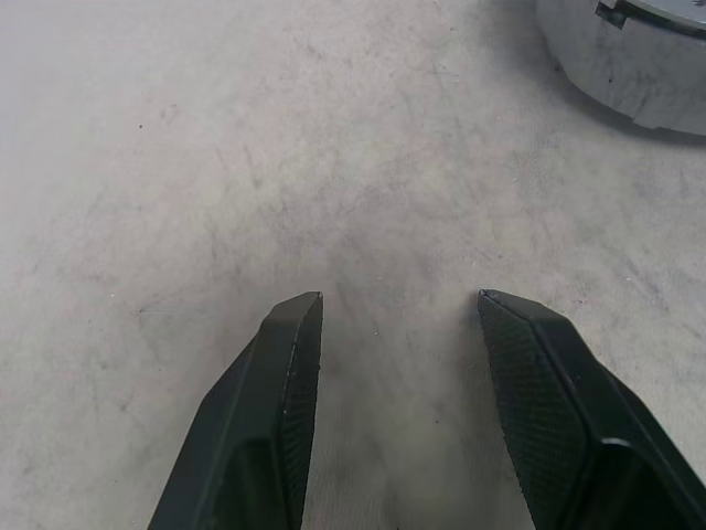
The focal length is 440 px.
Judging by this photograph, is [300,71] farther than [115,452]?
Yes

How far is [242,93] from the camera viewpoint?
0.141 meters

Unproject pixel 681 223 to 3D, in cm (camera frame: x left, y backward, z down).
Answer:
(-7.8, -10.2, -1.1)

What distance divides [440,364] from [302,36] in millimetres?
118

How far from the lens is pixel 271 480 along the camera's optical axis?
63mm

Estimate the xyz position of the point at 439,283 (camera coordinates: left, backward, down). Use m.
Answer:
(-0.021, -0.105, 0.004)

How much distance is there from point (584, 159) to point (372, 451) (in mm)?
90

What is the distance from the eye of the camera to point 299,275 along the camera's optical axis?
11.0 cm

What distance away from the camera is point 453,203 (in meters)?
0.113

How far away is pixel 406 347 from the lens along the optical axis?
0.325 feet

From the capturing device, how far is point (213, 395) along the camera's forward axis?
6.7 centimetres

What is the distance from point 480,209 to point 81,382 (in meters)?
0.108

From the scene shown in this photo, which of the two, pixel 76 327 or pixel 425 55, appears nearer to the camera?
pixel 76 327

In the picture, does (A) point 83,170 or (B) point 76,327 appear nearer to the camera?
(B) point 76,327

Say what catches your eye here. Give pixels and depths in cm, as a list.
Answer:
- housing (629,62): 9.3 cm

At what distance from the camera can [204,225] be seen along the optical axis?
0.395 feet

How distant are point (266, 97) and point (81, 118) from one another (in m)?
0.066

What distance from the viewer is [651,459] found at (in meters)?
0.057
